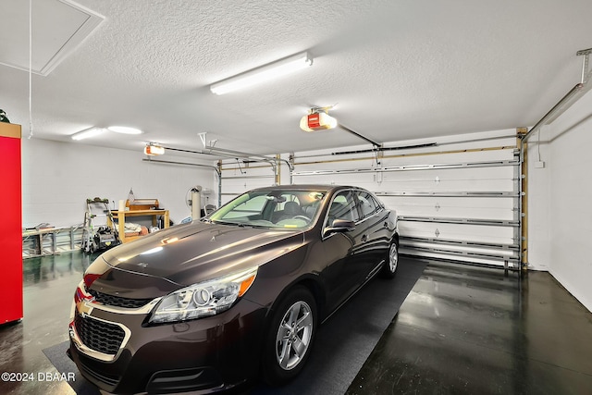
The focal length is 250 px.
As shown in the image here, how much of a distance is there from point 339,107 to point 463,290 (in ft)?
10.3

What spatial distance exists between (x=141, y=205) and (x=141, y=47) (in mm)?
5904

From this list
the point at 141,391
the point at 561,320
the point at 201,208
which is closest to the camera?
the point at 141,391

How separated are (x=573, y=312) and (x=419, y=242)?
259 centimetres

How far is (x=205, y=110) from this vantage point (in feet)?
12.3

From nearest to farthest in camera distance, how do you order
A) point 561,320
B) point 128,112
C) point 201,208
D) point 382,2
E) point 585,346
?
point 382,2 → point 585,346 → point 561,320 → point 128,112 → point 201,208

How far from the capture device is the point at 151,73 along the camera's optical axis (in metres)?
2.57

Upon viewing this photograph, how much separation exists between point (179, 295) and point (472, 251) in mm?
5429

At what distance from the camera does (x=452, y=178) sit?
202 inches

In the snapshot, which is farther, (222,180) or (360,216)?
(222,180)

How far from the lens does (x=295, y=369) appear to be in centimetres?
177

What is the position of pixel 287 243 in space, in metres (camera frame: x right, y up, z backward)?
(-0.07, -0.34, -1.85)

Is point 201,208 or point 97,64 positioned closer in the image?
point 97,64

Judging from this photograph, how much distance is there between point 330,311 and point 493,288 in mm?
2984

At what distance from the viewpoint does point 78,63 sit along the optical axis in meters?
2.36

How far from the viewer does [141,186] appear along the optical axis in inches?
297

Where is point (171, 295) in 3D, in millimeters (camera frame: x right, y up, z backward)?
(-666, -525, -1340)

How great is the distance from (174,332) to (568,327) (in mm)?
3687

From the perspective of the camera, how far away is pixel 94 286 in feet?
4.96

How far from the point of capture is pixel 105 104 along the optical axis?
352cm

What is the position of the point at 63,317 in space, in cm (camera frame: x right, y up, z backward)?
(-251, -130, -270)

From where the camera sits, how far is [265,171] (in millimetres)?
8164

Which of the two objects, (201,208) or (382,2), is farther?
(201,208)
